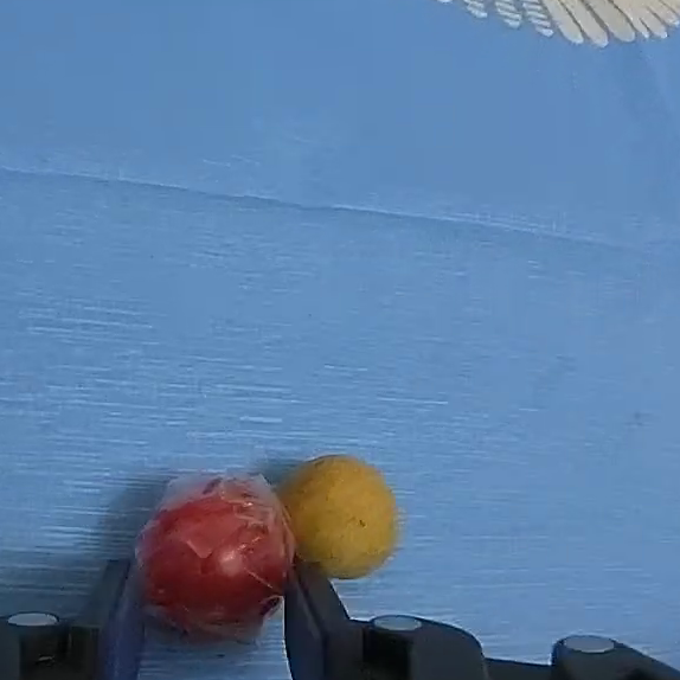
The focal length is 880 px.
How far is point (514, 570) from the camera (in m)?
0.204
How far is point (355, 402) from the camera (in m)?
0.219
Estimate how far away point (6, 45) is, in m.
0.260
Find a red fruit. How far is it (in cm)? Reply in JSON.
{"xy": [215, 547], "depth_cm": 14.9}
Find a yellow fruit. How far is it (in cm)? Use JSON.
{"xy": [339, 505], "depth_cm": 18.2}
